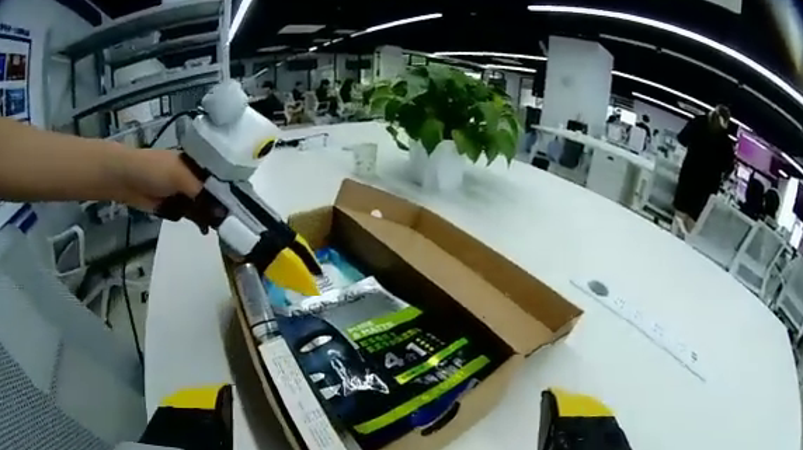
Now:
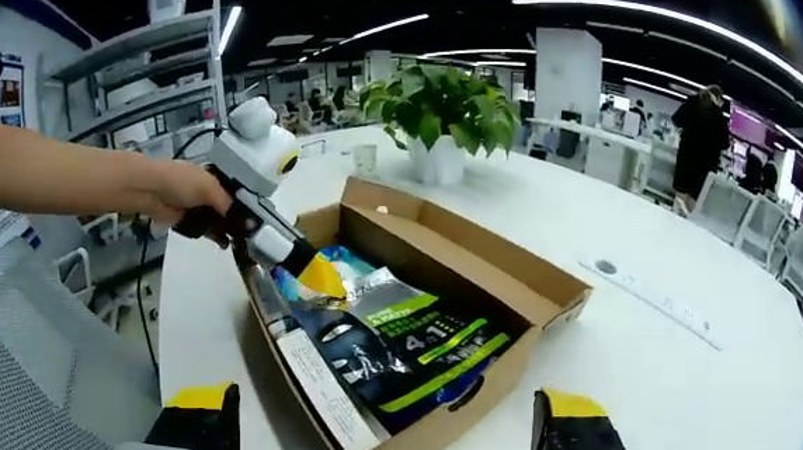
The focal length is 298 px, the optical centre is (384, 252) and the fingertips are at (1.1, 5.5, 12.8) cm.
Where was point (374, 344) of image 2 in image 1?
[353, 359]
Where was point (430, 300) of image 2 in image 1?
[413, 315]
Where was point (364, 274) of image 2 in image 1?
[351, 280]
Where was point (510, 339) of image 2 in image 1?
[490, 363]
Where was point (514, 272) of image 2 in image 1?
[503, 287]
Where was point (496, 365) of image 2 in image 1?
[473, 392]
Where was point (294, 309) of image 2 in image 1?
[276, 314]
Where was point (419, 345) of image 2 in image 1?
[397, 363]
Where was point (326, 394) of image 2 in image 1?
[303, 406]
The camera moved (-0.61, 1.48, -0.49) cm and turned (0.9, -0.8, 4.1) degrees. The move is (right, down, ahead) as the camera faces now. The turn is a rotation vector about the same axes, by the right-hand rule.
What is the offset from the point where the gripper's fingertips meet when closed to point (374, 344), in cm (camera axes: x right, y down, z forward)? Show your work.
In image 1: (353, 359)
Lens distortion: too large to triangulate
Estimated depth: about 19.9 cm
Right of the camera: about -0.7 cm
Down from the camera: about 6.4 cm
Offset = (right, down, depth) - fingertips = (-0.7, 6.4, 19.9) - (1.1, 5.5, 12.8) = (-1.8, 0.9, 7.1) cm
Would closing now pinch that exact spot? no
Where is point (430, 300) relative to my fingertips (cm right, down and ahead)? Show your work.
In image 1: (413, 315)
Lens distortion: small
Corrected for the turn = (413, 315) rotated by (-0.9, 0.8, -4.1) degrees = (422, 318)
Shift in y = 318 - 300 = 18 px
Pixels from centre = 318 - 252 = 66 px
Depth = (focal length * move down - pixels from centre * move ahead) / shift = (298 * 1.48 - 66 * (-0.49)) / 18 = (441.04 - (-32.34)) / 18 = 473.38 / 18 = 26.3 cm
Right of the camera: about 4.1 cm
Down from the camera: about 4.4 cm
Offset = (right, down, depth) - fingertips = (4.1, 4.4, 26.3) - (1.1, 5.5, 12.8) = (3.0, -1.1, 13.5) cm
Would closing now pinch that exact spot? no
